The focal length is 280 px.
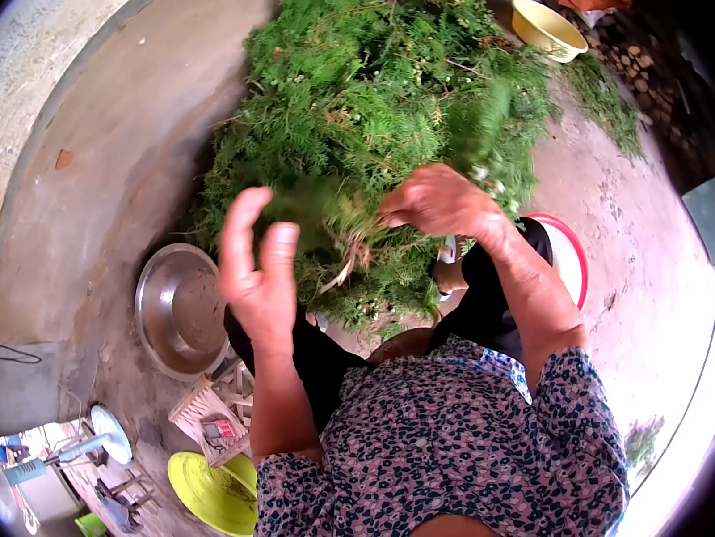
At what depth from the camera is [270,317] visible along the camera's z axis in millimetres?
221

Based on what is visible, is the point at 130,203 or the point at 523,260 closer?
the point at 523,260

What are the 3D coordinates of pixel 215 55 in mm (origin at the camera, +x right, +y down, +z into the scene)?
(-431, -677, 584)

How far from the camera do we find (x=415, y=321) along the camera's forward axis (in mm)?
820

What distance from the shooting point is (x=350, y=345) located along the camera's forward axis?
0.84 m

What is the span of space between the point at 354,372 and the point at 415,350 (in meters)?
0.13

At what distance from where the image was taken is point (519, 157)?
800 millimetres

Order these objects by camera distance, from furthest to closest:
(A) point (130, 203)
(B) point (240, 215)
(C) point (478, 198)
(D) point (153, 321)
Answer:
(D) point (153, 321) → (A) point (130, 203) → (C) point (478, 198) → (B) point (240, 215)

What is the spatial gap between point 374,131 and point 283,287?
1.636 feet

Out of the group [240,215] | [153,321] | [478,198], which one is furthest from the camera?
[153,321]

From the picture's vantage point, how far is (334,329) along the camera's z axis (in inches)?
33.61

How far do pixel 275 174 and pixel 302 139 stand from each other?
0.386ft

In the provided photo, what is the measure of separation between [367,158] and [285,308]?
1.386 feet

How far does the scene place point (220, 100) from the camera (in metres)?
0.73

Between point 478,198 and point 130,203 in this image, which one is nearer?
point 478,198

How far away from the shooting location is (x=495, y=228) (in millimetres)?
241

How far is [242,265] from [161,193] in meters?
0.89

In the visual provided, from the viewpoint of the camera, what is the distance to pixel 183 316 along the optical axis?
0.92 m

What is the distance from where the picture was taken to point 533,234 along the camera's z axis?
15.29 inches

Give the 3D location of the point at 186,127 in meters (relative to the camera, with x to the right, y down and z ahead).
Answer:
(-0.564, -0.478, 0.703)

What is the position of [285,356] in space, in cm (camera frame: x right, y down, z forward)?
(-6.8, 8.4, 24.7)

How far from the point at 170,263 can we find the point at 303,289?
642mm

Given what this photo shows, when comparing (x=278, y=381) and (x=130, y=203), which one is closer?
(x=278, y=381)
